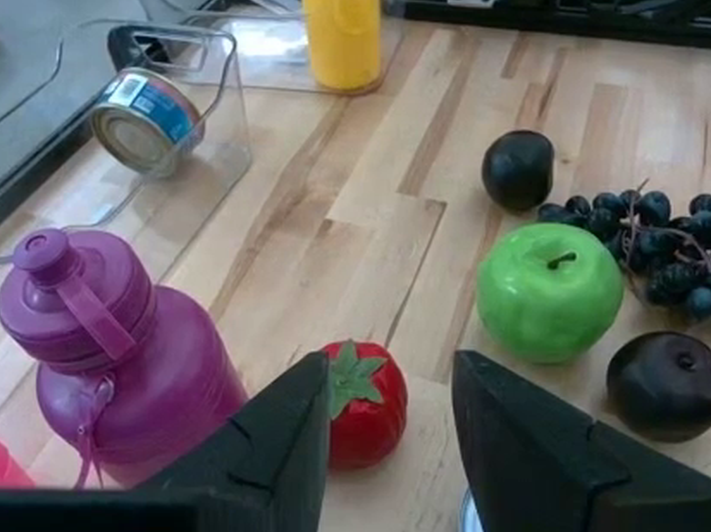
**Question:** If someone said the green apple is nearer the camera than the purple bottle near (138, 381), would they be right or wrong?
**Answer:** Wrong.

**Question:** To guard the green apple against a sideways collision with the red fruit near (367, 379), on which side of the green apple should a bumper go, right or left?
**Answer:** Left.

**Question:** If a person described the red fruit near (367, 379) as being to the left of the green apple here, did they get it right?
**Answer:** Yes.

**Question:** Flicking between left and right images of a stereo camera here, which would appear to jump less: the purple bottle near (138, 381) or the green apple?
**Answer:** The green apple.

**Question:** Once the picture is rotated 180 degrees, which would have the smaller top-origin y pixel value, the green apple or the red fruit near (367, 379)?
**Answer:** The red fruit.

